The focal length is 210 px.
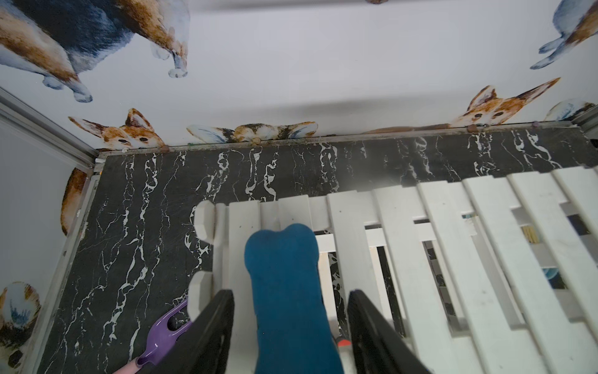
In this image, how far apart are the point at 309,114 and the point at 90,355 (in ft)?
1.782

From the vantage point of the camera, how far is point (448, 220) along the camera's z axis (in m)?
0.129

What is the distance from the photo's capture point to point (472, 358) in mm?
105

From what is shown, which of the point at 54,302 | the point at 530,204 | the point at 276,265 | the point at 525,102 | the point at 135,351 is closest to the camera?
the point at 276,265

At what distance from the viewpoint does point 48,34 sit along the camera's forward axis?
27.4 centimetres

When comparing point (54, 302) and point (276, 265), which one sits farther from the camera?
point (54, 302)

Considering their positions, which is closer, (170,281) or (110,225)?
(170,281)

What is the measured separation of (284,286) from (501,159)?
58.9cm

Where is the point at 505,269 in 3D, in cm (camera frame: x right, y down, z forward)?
(12.2, 4.7, 11.9)

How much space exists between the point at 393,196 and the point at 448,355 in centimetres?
8.0

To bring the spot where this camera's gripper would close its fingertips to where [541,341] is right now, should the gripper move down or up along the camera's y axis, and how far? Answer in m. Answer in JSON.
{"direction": "down", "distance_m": 0.025}

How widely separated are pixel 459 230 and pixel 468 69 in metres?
0.382

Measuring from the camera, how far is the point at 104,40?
28.8 centimetres

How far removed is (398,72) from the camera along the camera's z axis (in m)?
0.361

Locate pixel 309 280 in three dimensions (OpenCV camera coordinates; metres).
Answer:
(0.008, 0.043, 0.097)

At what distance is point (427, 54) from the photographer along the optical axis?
33.7cm

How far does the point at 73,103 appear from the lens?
37.6 centimetres

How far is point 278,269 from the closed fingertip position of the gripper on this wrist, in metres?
0.014

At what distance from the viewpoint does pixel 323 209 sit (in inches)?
5.34

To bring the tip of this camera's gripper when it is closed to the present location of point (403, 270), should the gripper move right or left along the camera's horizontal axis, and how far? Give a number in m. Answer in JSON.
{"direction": "right", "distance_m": 0.064}

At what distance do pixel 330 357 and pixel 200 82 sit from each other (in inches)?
15.60

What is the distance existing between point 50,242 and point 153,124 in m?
0.301

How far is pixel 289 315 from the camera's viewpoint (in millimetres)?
91

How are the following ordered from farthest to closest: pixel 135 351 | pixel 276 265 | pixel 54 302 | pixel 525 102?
1. pixel 525 102
2. pixel 54 302
3. pixel 135 351
4. pixel 276 265

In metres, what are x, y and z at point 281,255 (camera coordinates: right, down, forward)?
(-0.005, 0.033, 0.102)

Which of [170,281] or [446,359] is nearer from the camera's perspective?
[446,359]

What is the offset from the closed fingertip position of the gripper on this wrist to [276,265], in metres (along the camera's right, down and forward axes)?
(-0.008, -0.013, 0.005)
